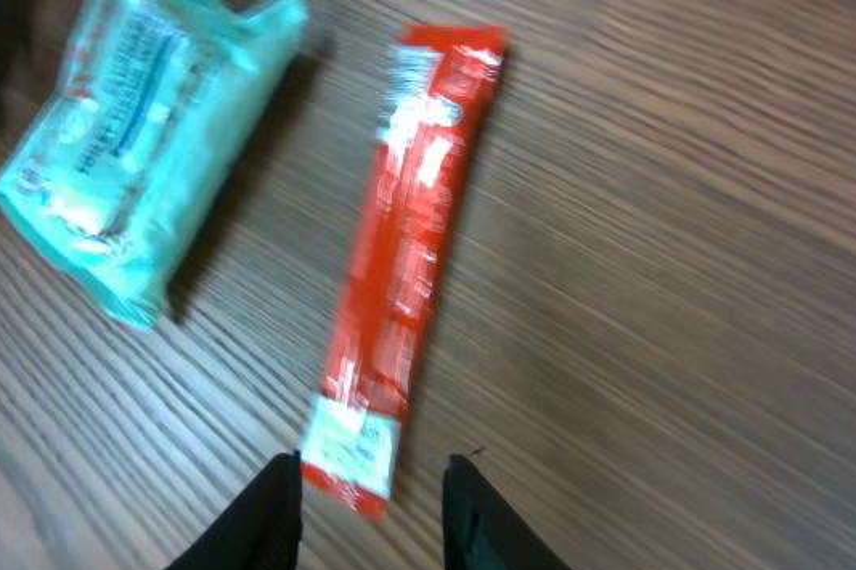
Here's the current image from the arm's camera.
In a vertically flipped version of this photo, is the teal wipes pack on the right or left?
left
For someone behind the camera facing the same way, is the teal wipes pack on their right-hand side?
no
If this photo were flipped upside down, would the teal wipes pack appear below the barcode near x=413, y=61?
no
